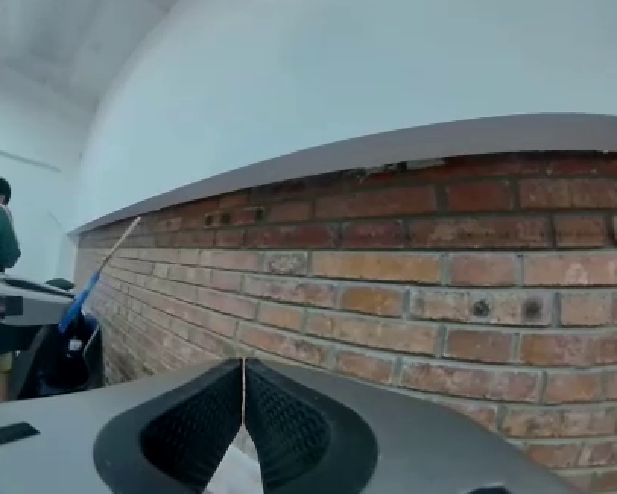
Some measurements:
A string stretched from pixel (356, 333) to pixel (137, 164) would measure 929 millimeters.
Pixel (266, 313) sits 511 millimeters from the camera.
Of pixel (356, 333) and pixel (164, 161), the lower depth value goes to pixel (356, 333).
